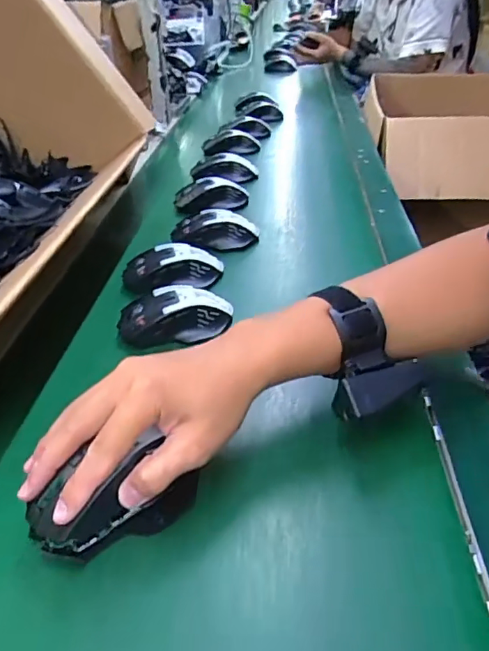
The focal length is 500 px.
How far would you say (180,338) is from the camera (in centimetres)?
50.4

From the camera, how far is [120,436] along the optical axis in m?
0.30

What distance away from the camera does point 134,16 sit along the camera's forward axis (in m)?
1.07

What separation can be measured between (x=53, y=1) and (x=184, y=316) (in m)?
0.60

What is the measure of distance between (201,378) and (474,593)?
0.775 feet

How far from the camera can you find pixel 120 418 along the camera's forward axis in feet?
0.99

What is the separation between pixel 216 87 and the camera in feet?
5.53

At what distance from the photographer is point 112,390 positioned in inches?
12.40

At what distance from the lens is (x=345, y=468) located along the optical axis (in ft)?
1.33

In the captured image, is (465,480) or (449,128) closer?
(465,480)

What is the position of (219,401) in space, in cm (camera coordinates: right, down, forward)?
(-1.7, 5.0, 33.0)

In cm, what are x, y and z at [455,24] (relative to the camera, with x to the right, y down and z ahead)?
(59.2, -84.3, 141.3)

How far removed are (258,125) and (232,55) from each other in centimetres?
116.2

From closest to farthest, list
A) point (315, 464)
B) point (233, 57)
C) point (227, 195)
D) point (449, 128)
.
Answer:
point (315, 464), point (227, 195), point (449, 128), point (233, 57)

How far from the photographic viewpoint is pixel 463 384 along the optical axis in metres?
0.46

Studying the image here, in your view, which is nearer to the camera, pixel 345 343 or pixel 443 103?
pixel 345 343

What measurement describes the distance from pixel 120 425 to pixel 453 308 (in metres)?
0.27

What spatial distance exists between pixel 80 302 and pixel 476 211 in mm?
727

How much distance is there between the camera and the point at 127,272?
0.59m

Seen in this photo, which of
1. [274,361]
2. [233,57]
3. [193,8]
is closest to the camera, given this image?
[274,361]

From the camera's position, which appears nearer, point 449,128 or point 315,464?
point 315,464

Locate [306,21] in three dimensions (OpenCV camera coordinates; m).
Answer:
(0.301, -1.487, 2.469)

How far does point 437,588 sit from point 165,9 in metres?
2.07
